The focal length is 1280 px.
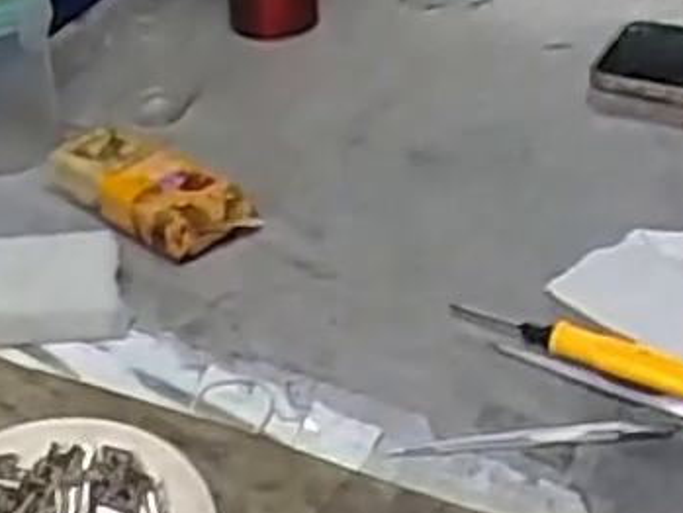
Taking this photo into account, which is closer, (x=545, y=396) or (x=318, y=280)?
(x=545, y=396)

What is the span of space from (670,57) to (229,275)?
273 mm

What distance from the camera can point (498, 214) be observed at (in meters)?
0.644

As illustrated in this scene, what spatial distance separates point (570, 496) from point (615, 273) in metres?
0.132

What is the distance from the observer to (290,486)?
508 millimetres

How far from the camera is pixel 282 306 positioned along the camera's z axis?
1.969 ft

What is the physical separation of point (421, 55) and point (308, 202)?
140mm

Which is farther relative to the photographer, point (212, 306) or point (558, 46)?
point (558, 46)

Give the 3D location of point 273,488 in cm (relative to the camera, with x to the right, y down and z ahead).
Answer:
(-2.7, 9.1, 50.8)

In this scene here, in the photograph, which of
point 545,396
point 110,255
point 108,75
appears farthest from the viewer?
point 108,75

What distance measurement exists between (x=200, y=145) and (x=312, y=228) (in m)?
0.117

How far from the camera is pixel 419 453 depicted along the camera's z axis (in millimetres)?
524

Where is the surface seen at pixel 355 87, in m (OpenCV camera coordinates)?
(0.007, -0.095, 0.725)

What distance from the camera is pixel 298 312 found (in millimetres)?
596

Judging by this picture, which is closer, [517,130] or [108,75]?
[517,130]

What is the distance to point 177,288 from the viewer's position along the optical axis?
0.607 metres

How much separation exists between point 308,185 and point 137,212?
0.102 meters

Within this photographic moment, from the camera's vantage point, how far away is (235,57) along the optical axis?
30.42 inches

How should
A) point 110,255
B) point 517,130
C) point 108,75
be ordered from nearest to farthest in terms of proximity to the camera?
1. point 110,255
2. point 517,130
3. point 108,75

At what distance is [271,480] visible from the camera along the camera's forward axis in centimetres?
51.2

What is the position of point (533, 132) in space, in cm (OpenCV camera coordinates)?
(9.9, -6.5, 68.8)

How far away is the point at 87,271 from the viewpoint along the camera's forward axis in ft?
1.950
